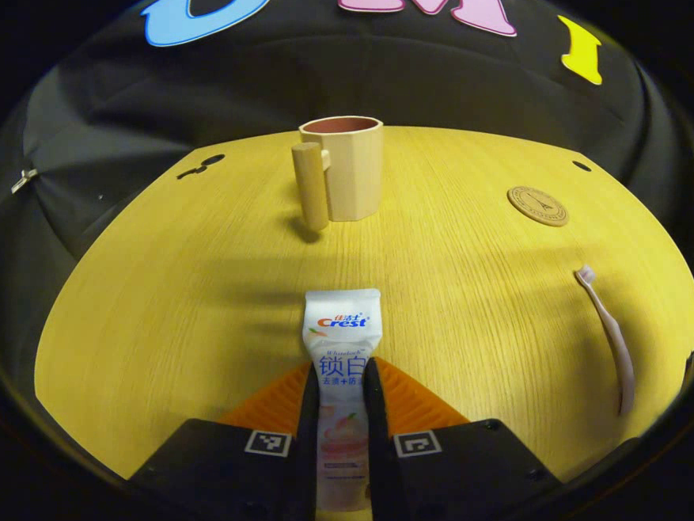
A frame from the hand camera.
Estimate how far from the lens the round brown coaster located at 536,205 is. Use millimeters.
252 mm
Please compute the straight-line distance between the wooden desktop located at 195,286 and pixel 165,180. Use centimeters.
37.0 cm
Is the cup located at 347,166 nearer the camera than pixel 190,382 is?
no
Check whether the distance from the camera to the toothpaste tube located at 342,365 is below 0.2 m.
yes
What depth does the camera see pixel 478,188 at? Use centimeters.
28.6 cm
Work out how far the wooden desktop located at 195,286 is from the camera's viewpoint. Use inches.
8.0 in
